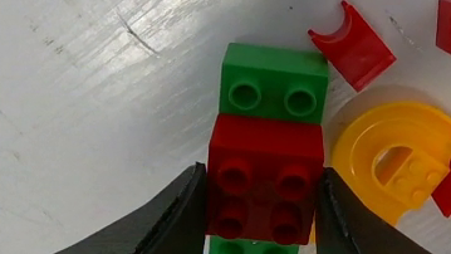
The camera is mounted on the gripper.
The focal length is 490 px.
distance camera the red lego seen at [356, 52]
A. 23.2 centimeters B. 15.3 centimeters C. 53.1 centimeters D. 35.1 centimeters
B
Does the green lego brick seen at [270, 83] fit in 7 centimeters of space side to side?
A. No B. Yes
B
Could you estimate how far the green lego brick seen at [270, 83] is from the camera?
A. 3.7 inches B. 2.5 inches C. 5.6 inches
C
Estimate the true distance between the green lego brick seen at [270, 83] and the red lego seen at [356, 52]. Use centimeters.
3.0 centimeters
